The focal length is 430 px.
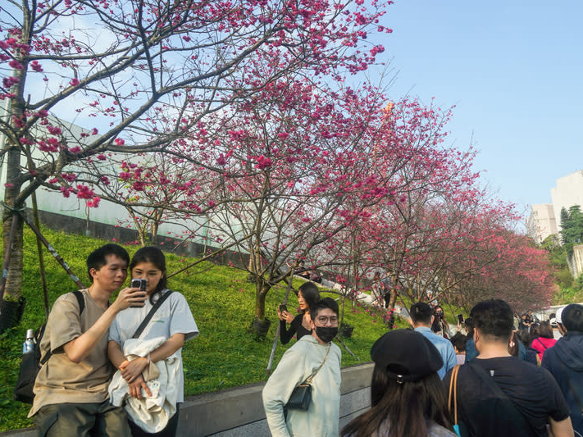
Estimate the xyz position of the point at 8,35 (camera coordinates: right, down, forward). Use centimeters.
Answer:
(-371, -240, 582)

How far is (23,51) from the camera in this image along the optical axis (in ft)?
17.0

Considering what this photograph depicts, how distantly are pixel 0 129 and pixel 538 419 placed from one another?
520 centimetres

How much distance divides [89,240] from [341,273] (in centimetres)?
660

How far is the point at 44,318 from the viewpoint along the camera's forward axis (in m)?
6.13

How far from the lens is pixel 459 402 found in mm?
2509

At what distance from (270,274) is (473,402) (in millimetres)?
5477

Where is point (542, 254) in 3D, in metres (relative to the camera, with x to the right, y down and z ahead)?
(17.32, 2.49, 29.41)

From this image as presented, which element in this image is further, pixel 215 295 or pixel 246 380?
pixel 215 295

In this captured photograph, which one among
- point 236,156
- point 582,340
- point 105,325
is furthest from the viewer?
point 236,156

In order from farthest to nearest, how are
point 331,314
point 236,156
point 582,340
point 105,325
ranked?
point 236,156, point 582,340, point 331,314, point 105,325

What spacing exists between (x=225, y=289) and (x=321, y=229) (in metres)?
4.12

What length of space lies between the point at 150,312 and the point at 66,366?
0.54 meters

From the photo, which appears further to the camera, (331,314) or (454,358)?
(454,358)

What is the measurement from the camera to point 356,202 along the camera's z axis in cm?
967

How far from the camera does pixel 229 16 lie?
607cm

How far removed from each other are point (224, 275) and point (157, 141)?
801 cm

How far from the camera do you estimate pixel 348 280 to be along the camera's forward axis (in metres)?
11.2

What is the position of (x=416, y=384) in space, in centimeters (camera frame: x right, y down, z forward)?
(49, 65, 167)

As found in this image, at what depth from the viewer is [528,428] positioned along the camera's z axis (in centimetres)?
238

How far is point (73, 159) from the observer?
5002 mm

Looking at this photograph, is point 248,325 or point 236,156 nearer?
point 236,156

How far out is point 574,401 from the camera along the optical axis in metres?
3.73
